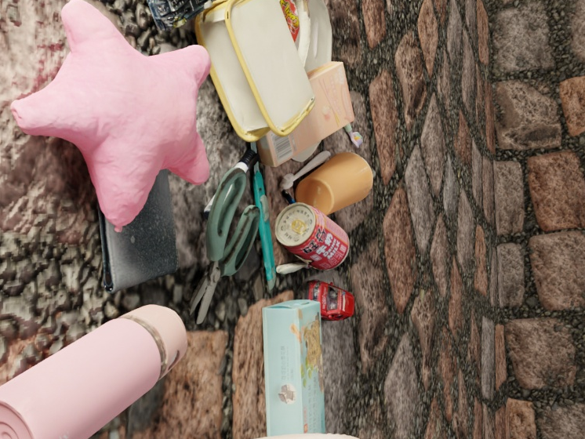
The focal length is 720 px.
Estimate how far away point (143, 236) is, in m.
0.645
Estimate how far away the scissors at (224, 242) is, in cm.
78.7
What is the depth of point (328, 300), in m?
1.010
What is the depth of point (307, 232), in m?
0.912
